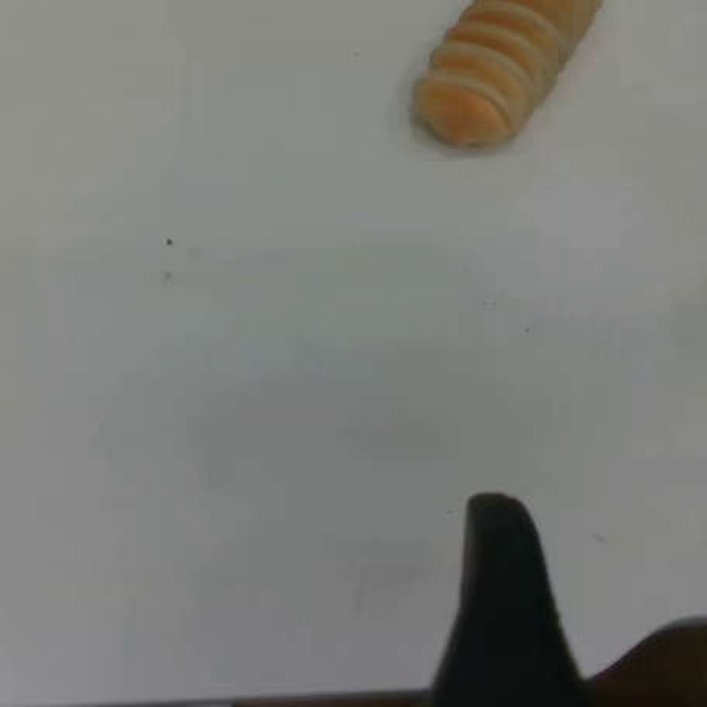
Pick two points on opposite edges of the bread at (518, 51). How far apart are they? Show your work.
Actual size ≈ 6.3 cm
Edges: (464, 11), (555, 79)
Size in the image = √((555 - 464)² + (79 - 11)²) = 114 px
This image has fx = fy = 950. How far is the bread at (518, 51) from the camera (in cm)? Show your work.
Distance = focal length × actual size / size in the image = 950 × 6.3 / 114 = 52.5 cm
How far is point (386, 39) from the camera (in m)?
0.566
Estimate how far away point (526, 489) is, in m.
0.438
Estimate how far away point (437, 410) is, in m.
0.456
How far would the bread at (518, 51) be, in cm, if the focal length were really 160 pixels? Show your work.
Distance = focal length × actual size / size in the image = 160 × 6.3 / 114 = 8.8 cm
